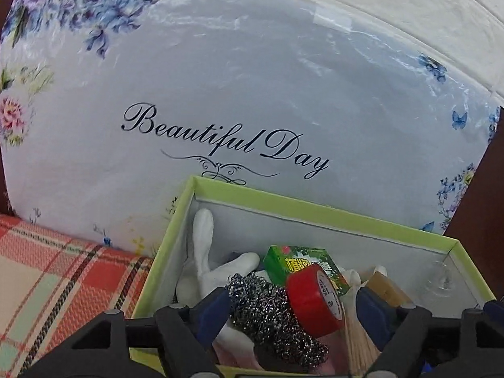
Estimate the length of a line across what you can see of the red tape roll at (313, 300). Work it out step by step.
Real size ≈ 4.3 cm
Edges: (300, 270), (329, 333)
Apparent size = √((329 - 300)² + (333 - 270)²) = 69 px
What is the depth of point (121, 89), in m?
0.189
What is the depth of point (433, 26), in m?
0.204
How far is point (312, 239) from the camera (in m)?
0.269
